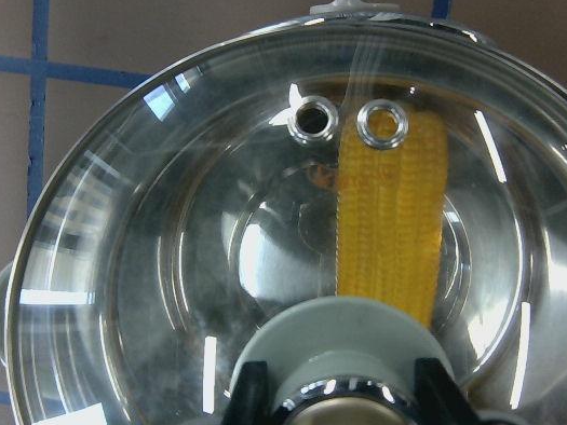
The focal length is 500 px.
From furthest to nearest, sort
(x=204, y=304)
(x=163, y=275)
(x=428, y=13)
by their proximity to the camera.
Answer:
(x=428, y=13)
(x=204, y=304)
(x=163, y=275)

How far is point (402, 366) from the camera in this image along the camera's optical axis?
0.150 meters

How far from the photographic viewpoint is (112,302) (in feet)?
0.722

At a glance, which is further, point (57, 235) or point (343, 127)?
point (343, 127)

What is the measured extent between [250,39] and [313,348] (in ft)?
0.357

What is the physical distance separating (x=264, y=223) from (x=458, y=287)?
0.103 meters

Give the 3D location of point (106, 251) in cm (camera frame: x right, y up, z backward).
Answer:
(-7.3, -1.6, -21.0)

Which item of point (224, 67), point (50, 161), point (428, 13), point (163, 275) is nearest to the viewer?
point (224, 67)

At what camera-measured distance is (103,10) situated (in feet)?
0.995

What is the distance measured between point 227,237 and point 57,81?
15.8 centimetres

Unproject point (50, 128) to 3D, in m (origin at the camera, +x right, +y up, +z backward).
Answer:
(-0.148, 0.053, -0.324)

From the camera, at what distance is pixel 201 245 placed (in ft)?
0.828

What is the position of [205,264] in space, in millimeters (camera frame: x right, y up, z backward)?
(-39, -27, -257)

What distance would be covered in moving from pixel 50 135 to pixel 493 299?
0.918 feet

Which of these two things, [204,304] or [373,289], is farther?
[204,304]

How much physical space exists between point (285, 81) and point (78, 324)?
0.129 meters

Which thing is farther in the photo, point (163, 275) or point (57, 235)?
point (163, 275)

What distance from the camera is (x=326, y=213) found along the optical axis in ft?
0.872

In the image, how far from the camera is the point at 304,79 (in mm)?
193

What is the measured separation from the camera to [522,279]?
9.44 inches

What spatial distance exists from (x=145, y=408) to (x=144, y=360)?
0.021 m

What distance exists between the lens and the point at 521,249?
237mm

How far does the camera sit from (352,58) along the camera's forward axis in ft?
0.609
